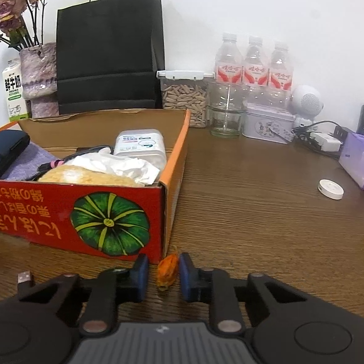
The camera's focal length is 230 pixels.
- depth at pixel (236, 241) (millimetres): 195
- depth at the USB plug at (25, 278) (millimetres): 135
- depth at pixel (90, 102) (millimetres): 487
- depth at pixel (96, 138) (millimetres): 359
